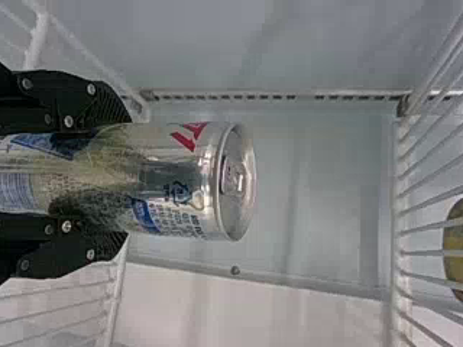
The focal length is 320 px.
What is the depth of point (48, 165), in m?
0.147
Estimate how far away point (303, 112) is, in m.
0.348
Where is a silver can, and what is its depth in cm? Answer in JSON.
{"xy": [156, 181], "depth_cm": 13.0}
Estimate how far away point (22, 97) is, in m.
0.120
